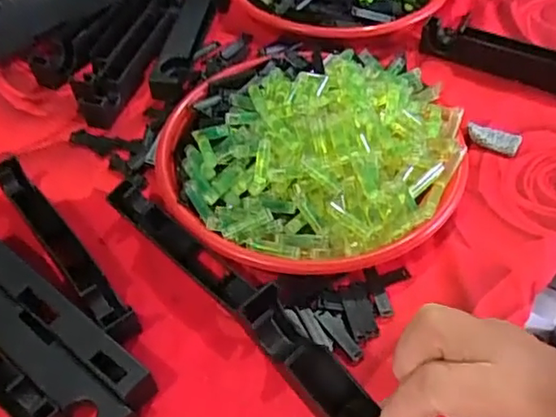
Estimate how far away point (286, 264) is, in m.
0.460
